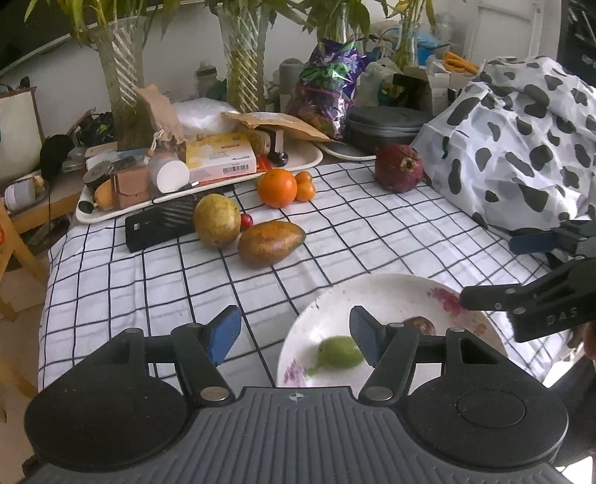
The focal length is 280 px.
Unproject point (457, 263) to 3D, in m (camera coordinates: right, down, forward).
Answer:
(0.202, 0.020, 0.304)

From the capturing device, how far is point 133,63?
0.35 metres

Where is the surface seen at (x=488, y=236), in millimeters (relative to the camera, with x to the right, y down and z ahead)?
(295, -18, 350)

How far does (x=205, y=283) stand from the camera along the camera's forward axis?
0.28m

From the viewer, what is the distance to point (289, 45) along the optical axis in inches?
33.72

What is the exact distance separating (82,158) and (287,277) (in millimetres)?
625

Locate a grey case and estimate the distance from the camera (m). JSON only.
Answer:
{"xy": [383, 126], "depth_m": 0.440}

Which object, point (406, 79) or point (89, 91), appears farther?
point (89, 91)

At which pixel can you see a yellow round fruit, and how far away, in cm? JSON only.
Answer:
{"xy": [216, 220], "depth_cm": 28.3}

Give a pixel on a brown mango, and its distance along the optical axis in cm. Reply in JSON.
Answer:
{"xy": [269, 242], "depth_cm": 27.5}

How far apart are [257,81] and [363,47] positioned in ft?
2.56

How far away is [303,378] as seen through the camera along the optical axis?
0.639 feet

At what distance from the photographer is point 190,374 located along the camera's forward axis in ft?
0.22

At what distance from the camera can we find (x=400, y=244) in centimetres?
32.8

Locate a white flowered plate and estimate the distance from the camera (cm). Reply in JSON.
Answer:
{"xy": [391, 298], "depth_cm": 24.8}

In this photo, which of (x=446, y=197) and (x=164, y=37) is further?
(x=164, y=37)

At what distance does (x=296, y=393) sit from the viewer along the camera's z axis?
61 millimetres

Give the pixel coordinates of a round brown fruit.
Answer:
[421,324]

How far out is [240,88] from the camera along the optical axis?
1.512 feet

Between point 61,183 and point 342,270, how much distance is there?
2.560 feet

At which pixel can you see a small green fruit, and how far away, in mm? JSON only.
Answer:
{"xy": [341, 352], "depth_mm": 196}

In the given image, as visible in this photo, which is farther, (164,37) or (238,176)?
(164,37)

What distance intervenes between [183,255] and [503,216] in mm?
466
